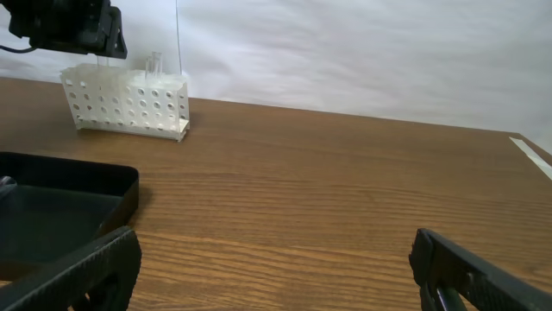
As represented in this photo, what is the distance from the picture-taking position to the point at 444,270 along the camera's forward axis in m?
0.080

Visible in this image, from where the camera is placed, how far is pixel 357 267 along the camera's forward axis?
0.302 metres

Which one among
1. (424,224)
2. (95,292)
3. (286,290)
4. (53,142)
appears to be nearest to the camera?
(95,292)

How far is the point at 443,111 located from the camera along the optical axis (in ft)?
2.100

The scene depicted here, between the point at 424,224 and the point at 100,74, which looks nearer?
the point at 424,224

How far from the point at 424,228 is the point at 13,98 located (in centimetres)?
74.4

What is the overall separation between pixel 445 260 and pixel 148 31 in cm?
62.4

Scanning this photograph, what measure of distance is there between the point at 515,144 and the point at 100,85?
2.690ft

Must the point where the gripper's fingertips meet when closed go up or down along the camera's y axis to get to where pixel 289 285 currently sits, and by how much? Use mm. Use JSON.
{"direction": "down", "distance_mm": 94}

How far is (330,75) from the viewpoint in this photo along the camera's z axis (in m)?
0.600

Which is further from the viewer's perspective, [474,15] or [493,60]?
[493,60]

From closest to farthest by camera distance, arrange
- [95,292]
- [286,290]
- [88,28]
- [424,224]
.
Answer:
[95,292] → [286,290] → [88,28] → [424,224]

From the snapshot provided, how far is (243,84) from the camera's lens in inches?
24.16

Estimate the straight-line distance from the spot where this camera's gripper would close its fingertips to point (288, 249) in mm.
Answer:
225

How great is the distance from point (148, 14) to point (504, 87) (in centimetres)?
74.9

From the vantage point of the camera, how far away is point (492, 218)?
394 millimetres

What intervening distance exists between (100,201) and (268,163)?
0.233 metres

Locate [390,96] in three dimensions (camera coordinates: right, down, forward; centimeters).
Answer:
(25.7, -13.7, 62.4)

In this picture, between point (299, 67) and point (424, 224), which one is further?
point (299, 67)

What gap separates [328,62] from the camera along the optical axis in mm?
585

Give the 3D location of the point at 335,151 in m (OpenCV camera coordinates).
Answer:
(0.109, -0.012, 0.503)

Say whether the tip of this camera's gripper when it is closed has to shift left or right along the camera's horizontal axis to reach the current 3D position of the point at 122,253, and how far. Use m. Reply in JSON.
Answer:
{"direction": "left", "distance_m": 0.049}

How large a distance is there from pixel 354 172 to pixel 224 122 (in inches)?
10.39

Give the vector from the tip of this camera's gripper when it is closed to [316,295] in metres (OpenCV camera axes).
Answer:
(0.040, 0.101, 0.170)

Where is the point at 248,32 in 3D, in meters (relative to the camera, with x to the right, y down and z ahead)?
(-0.050, -0.247, 0.554)

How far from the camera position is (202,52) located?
0.576 meters

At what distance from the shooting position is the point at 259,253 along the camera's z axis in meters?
0.303
